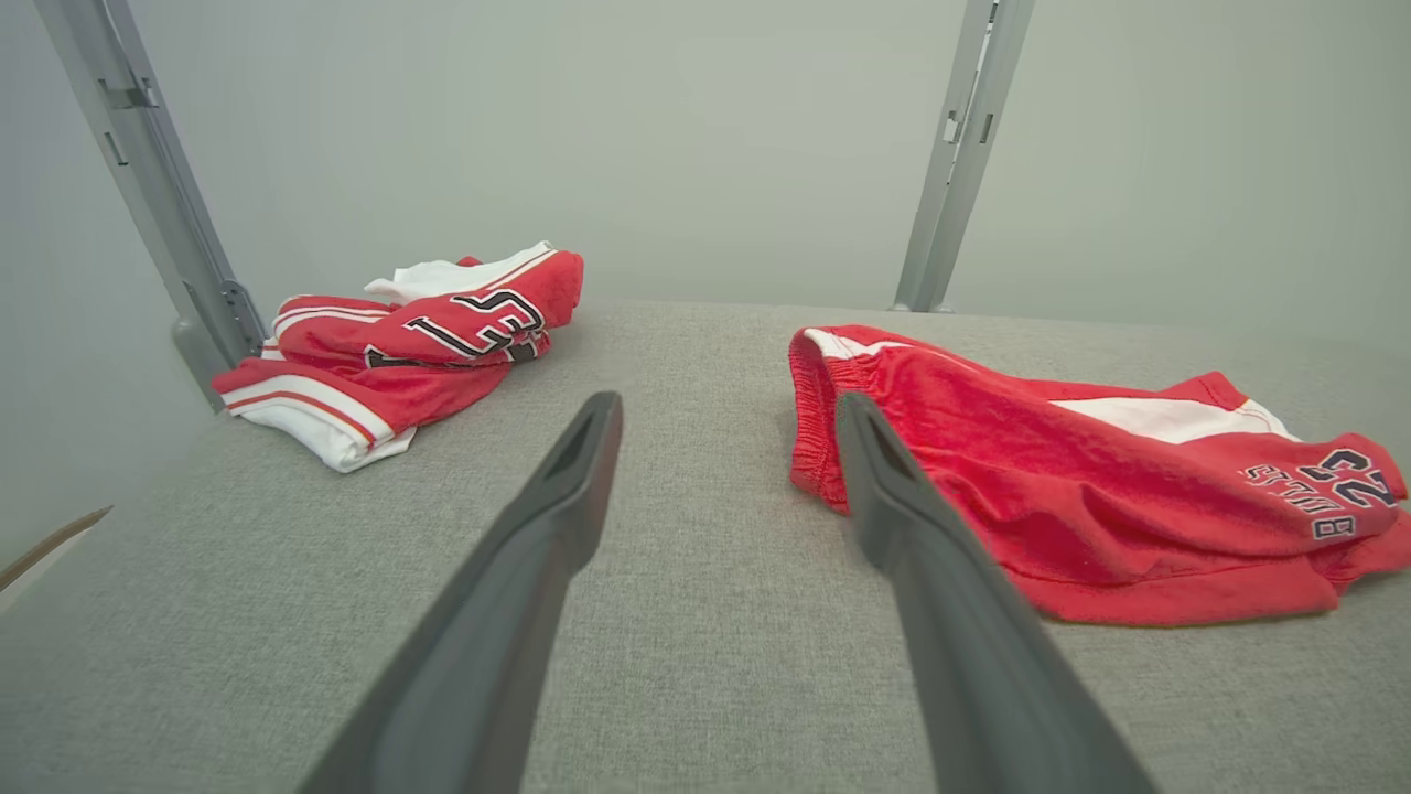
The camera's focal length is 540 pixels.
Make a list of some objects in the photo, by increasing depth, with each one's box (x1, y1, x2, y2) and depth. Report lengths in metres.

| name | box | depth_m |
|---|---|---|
| red jersey | [213, 243, 583, 472] | 0.299 |
| grey metal post | [35, 0, 265, 408] | 0.586 |
| grey metal post | [893, 0, 1035, 311] | 0.708 |

